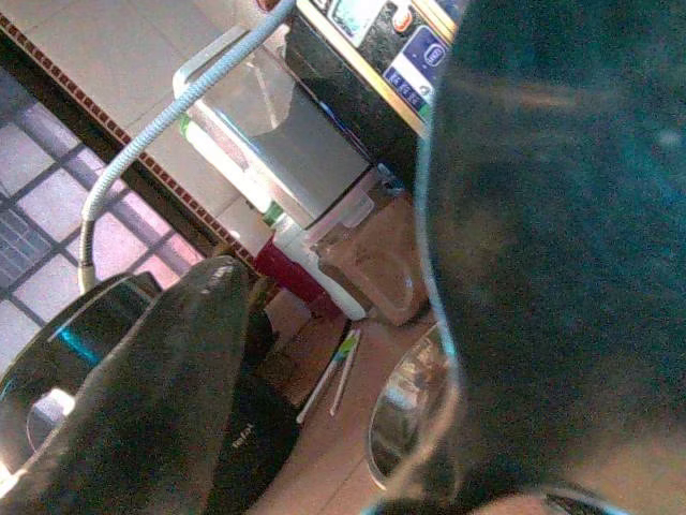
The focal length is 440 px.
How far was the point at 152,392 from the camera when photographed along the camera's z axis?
64 mm

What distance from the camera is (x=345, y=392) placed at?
1.503 ft

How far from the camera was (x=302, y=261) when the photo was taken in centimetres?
61.3

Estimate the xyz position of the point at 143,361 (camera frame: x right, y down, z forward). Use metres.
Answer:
(-0.030, 0.017, 0.066)

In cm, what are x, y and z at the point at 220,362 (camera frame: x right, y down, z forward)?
(-2.1, 2.0, 7.7)

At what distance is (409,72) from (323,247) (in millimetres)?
217

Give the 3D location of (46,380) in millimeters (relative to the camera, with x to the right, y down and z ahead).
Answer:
(-281, 125, 412)

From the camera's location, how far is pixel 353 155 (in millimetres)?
491

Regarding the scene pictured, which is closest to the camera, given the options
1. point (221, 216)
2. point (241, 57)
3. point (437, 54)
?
point (437, 54)

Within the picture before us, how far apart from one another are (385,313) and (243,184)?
28.3 cm

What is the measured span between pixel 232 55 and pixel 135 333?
14.66 inches

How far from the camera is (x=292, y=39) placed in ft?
1.384

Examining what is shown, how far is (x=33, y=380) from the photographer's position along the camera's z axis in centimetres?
41.0

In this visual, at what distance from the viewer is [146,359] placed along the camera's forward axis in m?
0.066

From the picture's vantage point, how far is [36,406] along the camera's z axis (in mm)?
407

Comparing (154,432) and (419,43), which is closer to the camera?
(154,432)

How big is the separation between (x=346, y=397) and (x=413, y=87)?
30.5cm

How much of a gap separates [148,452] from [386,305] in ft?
1.305

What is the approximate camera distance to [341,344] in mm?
590

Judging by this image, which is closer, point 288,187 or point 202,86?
point 202,86

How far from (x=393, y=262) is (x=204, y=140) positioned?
0.293 metres

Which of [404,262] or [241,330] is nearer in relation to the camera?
[241,330]

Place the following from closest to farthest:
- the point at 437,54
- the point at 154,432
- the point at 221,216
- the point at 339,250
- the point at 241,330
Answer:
1. the point at 154,432
2. the point at 241,330
3. the point at 437,54
4. the point at 339,250
5. the point at 221,216
